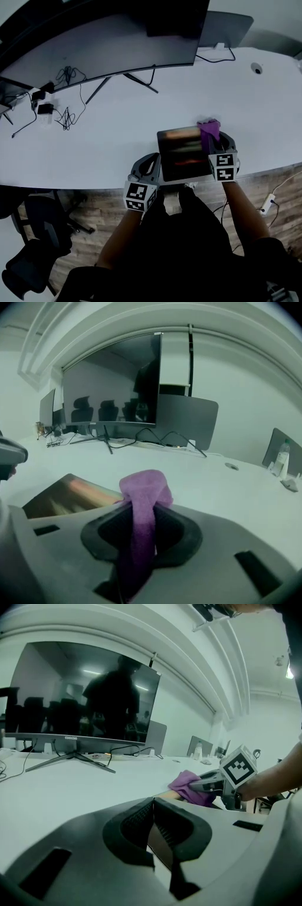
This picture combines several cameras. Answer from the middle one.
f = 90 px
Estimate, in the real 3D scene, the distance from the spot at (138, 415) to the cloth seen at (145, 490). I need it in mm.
272 mm
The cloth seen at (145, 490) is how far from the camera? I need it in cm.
9.7 cm
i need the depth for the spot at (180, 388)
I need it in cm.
57.9 cm
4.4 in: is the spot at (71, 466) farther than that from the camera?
yes
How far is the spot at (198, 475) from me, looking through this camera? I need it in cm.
23.8 cm
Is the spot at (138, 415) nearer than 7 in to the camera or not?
no
